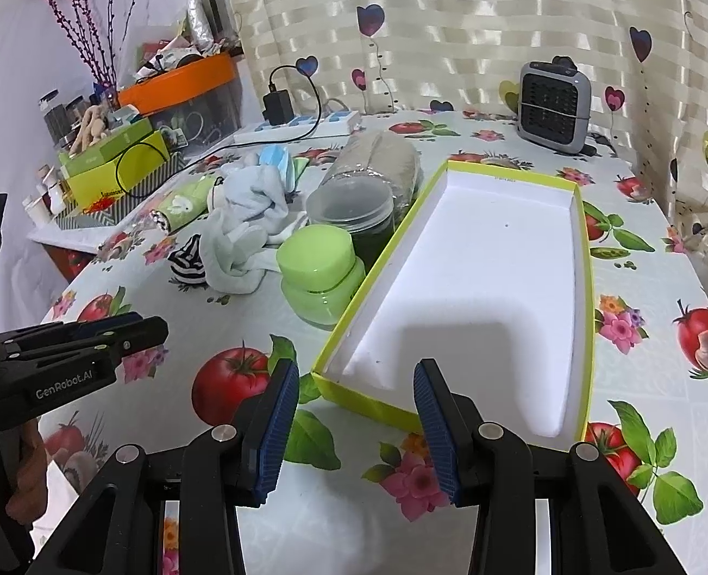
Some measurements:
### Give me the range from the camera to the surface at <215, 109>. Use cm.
67.6 centimetres

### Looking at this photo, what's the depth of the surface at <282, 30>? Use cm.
52.6 centimetres

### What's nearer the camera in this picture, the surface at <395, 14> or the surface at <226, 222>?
The surface at <226, 222>

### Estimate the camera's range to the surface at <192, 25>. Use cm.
53.7 centimetres

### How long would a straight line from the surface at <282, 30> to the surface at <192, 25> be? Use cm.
25.2 centimetres

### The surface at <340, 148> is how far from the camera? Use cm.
50.2 centimetres

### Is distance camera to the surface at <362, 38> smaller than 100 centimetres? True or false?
True

